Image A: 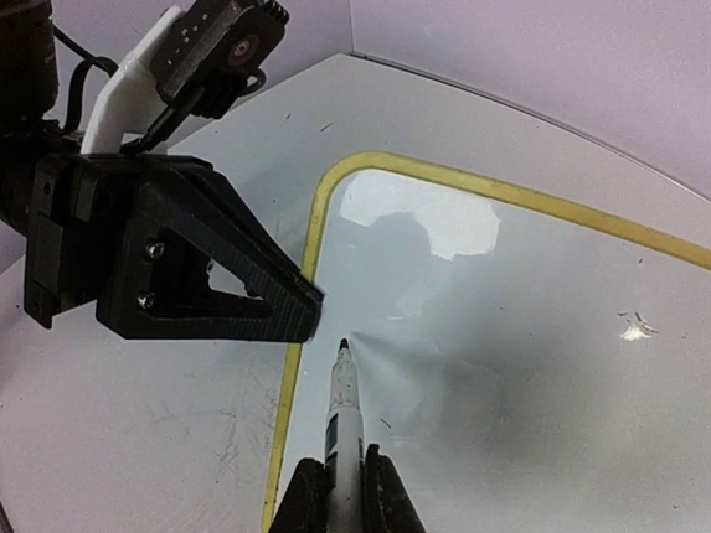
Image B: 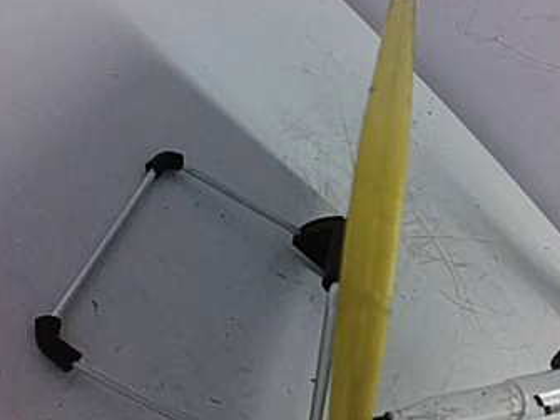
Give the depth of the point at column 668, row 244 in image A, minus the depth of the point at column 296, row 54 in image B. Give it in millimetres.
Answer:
-442
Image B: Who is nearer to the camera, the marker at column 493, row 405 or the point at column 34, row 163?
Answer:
marker at column 493, row 405
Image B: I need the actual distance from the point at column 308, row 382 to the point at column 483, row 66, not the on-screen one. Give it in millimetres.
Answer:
563
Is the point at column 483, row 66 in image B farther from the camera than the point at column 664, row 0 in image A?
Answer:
yes
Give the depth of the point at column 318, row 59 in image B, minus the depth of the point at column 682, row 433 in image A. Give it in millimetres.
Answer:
456
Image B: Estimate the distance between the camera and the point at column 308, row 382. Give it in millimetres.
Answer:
306
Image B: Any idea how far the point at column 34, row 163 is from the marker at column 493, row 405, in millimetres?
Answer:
254
